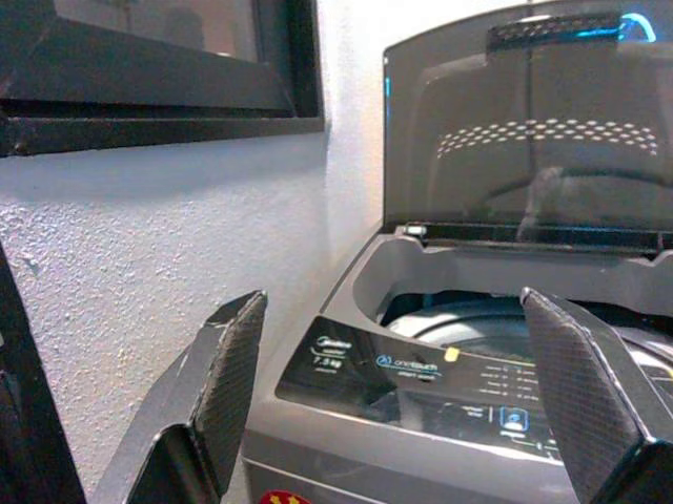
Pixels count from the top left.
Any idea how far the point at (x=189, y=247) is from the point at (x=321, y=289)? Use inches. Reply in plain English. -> It comes to 5.7 in.
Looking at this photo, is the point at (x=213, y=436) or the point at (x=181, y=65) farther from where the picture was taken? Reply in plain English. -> The point at (x=181, y=65) sits farther back.
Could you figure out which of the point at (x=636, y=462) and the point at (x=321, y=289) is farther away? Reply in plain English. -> The point at (x=321, y=289).
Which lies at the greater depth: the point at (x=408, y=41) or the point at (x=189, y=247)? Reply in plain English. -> the point at (x=408, y=41)
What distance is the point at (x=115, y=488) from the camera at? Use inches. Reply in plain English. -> It's roughly 2.4 in from the lens.
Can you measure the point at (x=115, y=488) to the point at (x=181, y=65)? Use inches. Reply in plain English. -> Around 19.0 in, point to point.
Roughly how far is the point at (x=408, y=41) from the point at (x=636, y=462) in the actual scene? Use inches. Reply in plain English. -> About 23.3 in, straight-line.
